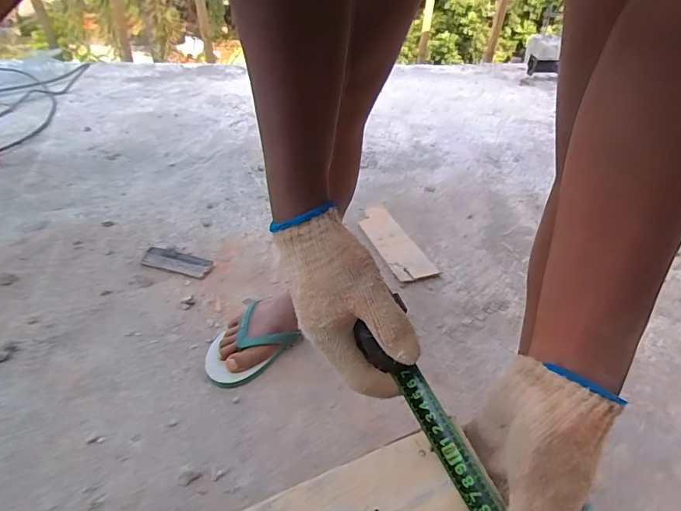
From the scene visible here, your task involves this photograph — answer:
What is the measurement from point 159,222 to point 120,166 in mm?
327

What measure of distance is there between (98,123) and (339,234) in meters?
1.46

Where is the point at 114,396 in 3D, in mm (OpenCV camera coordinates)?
(-360, 225, 711)

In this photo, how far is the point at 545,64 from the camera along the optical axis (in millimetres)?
2016

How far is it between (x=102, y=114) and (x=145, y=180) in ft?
1.62

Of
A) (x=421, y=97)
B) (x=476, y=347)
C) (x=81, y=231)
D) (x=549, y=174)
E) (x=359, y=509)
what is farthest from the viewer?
(x=421, y=97)

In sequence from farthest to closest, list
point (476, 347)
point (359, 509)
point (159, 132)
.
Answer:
point (159, 132) → point (476, 347) → point (359, 509)

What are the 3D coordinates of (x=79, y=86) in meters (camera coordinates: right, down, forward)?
(-1.024, -0.667, 1.749)

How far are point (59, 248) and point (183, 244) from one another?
0.859 ft

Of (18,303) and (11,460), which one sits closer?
(11,460)

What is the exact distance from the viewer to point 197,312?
84.4 cm

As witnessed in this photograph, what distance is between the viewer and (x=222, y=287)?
0.89 meters

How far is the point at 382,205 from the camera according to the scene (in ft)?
3.93

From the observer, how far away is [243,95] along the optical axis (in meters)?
1.71

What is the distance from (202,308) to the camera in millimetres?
850

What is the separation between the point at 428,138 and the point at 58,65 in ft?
5.22

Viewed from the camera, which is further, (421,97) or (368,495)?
(421,97)

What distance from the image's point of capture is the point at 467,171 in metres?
1.34

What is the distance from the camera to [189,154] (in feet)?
4.44

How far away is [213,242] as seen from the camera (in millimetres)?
1029

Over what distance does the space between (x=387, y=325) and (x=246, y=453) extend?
1.444 ft

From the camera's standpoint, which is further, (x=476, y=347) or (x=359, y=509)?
(x=476, y=347)

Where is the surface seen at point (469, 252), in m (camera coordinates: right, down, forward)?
(0.306, -0.007, 1.031)
